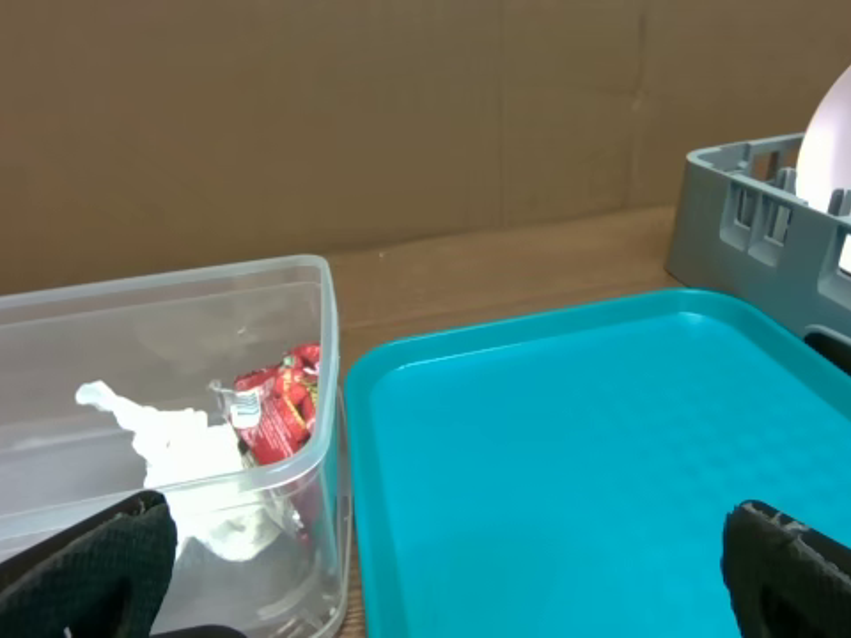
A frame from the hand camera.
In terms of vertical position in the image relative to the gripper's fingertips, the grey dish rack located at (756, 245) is further up.
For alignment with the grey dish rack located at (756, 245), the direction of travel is right.
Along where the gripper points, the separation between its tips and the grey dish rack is 326 millimeters.
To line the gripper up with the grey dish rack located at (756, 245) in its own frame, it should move 220 millimeters to the right and 61 millimeters down.
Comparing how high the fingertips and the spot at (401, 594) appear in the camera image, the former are higher.
